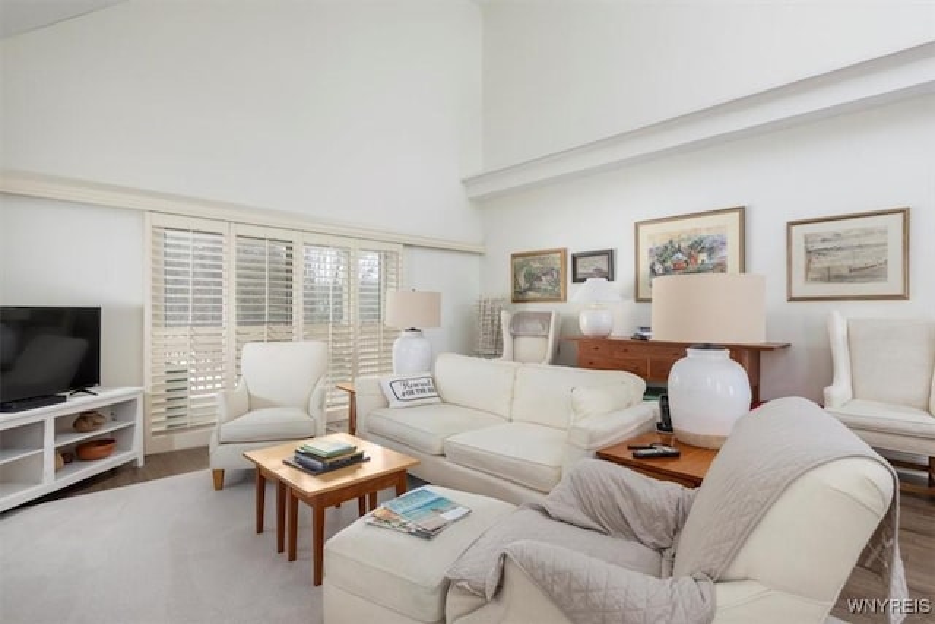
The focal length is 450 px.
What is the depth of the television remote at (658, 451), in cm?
202.7
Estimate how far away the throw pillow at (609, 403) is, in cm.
250.8
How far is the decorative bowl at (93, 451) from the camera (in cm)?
327.3
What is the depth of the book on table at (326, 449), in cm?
233.4
